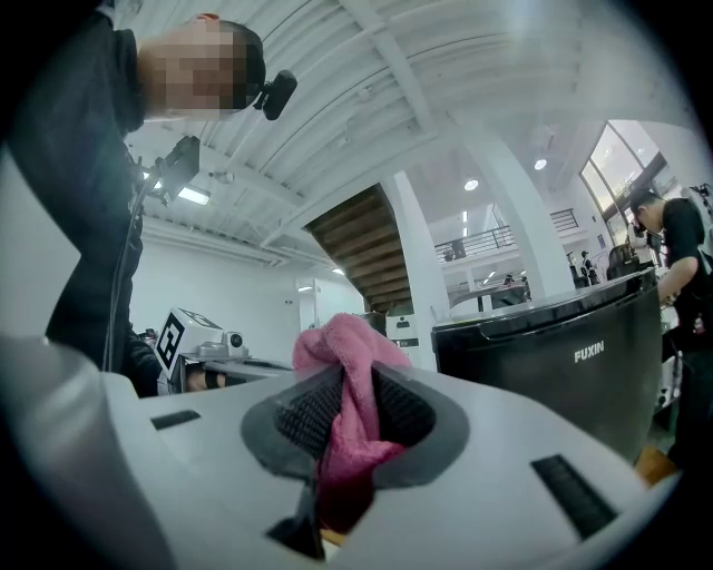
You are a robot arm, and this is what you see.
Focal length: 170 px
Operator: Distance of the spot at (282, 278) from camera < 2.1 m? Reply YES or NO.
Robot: NO
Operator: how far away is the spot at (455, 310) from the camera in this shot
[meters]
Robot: 1.412 m
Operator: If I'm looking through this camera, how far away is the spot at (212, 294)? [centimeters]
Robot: 222.4 cm
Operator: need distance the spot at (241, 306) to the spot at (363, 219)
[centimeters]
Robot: 251.9 cm
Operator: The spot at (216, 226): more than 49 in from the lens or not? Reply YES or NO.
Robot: YES
